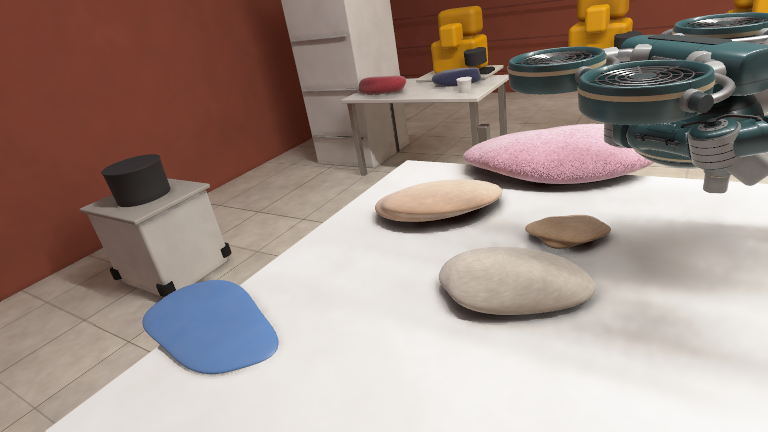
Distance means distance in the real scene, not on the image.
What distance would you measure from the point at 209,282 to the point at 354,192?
2.614 meters

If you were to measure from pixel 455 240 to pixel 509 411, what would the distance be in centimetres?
68.5

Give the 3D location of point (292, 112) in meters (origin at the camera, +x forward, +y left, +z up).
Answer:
(5.430, 1.053, 1.192)

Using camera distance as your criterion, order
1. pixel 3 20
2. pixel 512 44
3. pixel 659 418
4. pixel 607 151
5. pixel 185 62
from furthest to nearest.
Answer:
pixel 512 44
pixel 185 62
pixel 3 20
pixel 607 151
pixel 659 418

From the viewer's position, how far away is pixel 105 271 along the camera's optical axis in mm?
3446

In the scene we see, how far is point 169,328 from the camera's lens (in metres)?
1.309

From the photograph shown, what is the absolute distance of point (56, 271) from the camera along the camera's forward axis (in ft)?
11.677

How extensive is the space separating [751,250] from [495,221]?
69.9cm

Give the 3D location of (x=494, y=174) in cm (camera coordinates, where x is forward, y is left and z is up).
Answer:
(196.9, -46.1, 17.3)

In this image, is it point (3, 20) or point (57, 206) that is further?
point (57, 206)

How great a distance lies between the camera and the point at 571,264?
125.0 centimetres

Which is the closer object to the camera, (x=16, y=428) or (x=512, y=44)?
(x=16, y=428)

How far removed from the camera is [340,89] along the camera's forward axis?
4.234 m

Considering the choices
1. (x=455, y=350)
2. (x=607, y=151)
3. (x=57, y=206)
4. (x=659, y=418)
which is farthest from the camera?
(x=57, y=206)

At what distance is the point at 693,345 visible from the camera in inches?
39.43

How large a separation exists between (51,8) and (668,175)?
4.566 meters

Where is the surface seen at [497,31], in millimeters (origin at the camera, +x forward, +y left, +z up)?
(5990, -1442, 2343)

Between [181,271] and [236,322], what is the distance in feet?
6.272

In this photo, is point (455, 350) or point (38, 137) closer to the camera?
point (455, 350)

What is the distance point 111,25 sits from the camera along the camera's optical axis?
12.063 ft

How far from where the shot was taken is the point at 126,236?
2854mm

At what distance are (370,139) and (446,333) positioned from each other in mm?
3379

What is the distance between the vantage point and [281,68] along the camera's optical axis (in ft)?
17.087
